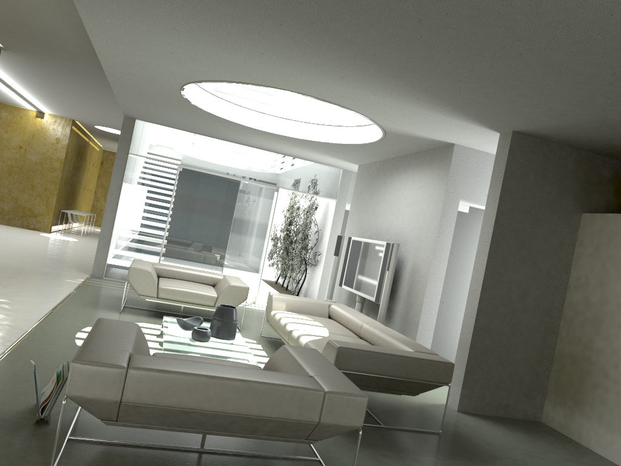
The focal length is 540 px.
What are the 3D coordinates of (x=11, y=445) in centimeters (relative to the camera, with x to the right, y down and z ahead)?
(-151, 107, 273)

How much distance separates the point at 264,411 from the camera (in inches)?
105

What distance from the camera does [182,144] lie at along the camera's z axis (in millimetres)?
9164

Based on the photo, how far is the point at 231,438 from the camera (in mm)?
3370

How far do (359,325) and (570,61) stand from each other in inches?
129

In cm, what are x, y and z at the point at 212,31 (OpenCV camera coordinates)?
(-73, -151, 403)

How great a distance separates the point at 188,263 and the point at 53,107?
737cm

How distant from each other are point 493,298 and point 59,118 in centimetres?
1393

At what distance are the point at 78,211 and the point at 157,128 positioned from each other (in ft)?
35.5

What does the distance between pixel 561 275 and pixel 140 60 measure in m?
4.64

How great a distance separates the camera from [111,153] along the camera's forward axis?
2302 centimetres

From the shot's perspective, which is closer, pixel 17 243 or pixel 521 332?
pixel 521 332

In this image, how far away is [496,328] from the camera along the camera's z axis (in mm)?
5132

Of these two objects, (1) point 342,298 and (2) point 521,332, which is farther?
(1) point 342,298

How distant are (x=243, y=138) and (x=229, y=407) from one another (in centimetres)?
657

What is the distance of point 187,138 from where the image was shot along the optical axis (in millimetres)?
9180

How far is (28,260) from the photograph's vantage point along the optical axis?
9.19 metres

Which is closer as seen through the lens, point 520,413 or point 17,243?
point 520,413

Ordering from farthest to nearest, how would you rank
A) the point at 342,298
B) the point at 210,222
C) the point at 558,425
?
the point at 210,222 > the point at 342,298 > the point at 558,425

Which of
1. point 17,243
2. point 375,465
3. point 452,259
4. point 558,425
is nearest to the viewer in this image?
point 375,465

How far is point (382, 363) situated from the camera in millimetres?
4130

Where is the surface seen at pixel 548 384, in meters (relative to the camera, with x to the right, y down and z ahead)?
(2.35, 1.49, 5.31)

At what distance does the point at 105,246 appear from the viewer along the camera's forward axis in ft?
29.2
